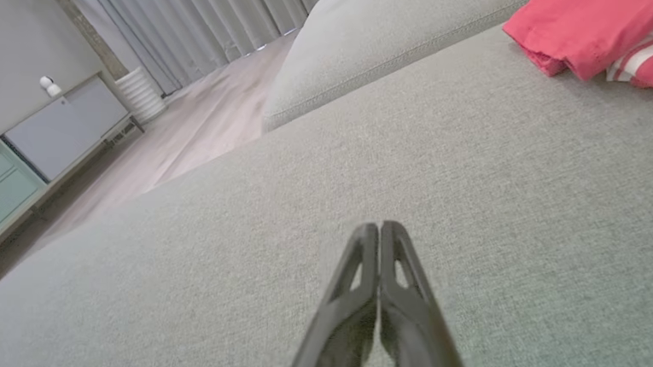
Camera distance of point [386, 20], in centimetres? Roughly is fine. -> 73
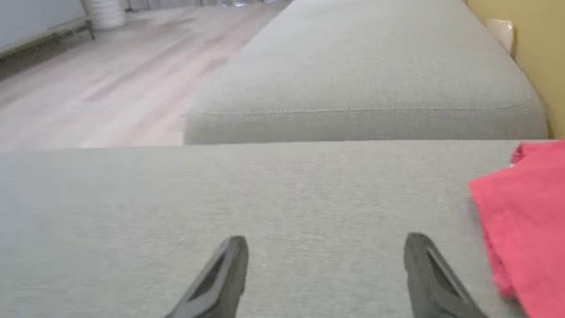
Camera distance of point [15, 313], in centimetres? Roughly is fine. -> 23
